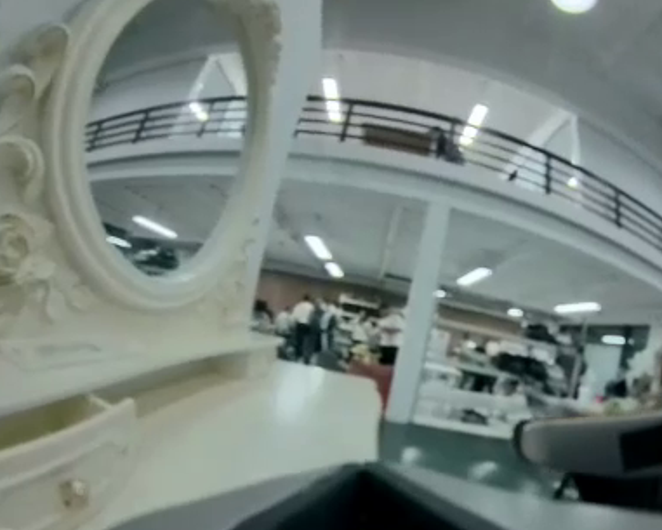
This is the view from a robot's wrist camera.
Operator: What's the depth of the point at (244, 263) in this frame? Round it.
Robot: 68 cm
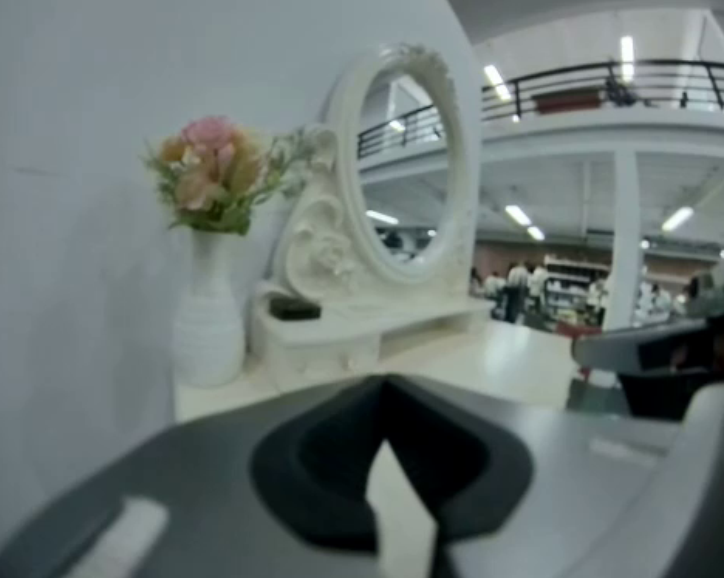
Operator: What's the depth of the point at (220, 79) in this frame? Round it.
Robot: 26 cm
